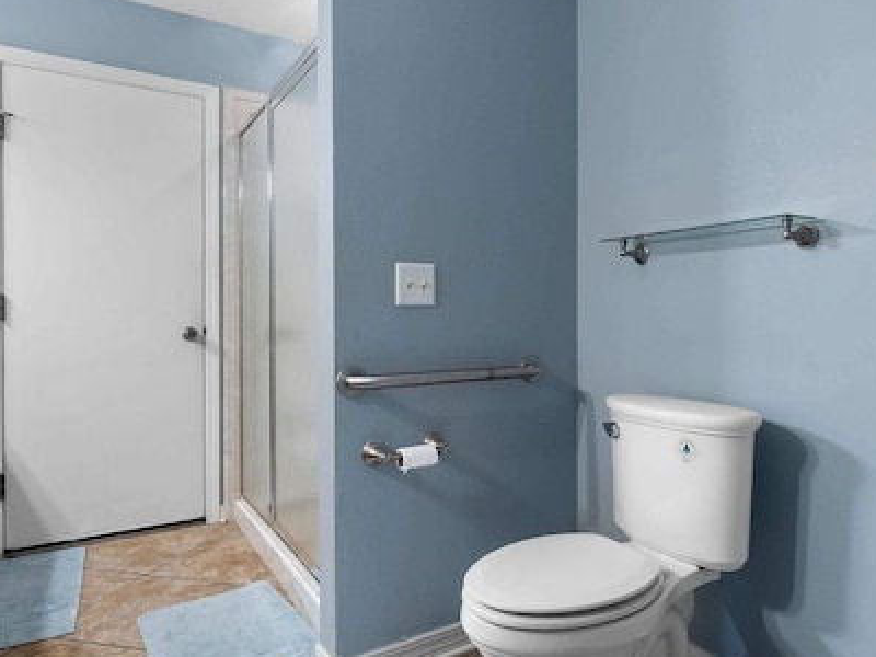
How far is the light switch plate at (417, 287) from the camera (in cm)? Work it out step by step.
Opposite edges: (415, 262), (415, 307)
Real size ≈ 12.4 cm
Size in the image = 307 − 262 = 45 px
Focal length ≈ 600 px
Depth = focal length × real size ÷ size in the image = 600 × 12.4 ÷ 45 = 165.3 cm
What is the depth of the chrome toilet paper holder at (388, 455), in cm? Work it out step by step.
Opposite edges: (361, 458), (446, 446)
Real size ≈ 22.4 cm
Size in the image = √((446 − 361)² + (458 − 446)²) = 86 px
Depth = focal length × real size ÷ size in the image = 600 × 22.4 ÷ 86 = 156.3 cm
